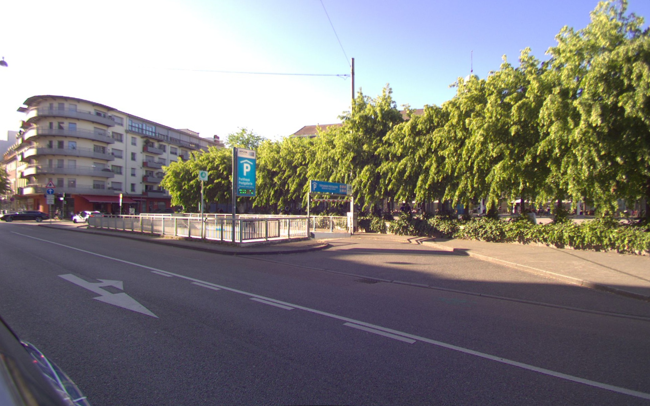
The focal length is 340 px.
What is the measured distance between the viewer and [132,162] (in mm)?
62199

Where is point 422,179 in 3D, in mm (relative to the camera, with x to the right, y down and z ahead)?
(4916, -1034, 16194)

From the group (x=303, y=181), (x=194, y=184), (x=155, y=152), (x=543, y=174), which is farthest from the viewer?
(x=155, y=152)

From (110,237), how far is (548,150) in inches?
876

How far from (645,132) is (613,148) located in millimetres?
865

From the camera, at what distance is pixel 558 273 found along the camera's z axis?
7758 mm

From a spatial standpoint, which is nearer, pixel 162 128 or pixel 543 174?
pixel 543 174

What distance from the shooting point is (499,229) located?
1396 centimetres

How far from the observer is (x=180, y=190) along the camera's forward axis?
35.2 metres

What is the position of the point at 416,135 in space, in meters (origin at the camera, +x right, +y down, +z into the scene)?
(4.97, -3.31, 17.31)

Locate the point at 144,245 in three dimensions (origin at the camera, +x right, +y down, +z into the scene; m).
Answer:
(-8.16, 1.96, 15.73)

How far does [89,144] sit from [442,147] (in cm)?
5745

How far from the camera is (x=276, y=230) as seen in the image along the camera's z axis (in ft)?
48.9

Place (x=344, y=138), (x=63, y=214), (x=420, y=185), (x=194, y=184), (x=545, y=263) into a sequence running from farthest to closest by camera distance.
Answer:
(x=63, y=214) → (x=194, y=184) → (x=344, y=138) → (x=420, y=185) → (x=545, y=263)

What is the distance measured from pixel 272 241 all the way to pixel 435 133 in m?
8.80

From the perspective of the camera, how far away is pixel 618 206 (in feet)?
34.1

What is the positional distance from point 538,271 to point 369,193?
11.9m

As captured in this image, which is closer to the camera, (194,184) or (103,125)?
(194,184)

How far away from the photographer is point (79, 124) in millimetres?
52861

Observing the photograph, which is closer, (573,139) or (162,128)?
(573,139)

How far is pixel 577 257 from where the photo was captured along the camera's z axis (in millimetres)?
10031

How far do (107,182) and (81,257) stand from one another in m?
54.5

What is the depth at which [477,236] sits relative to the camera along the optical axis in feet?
49.0
